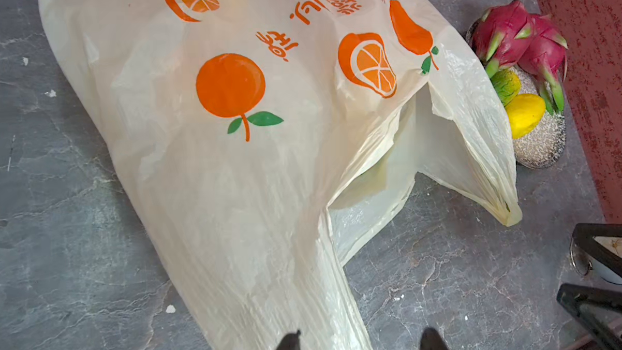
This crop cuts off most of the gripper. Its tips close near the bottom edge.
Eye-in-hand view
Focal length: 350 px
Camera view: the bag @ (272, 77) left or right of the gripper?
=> Left
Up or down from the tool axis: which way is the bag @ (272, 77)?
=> Up
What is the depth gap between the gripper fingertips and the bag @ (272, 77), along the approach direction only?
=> 6.4in
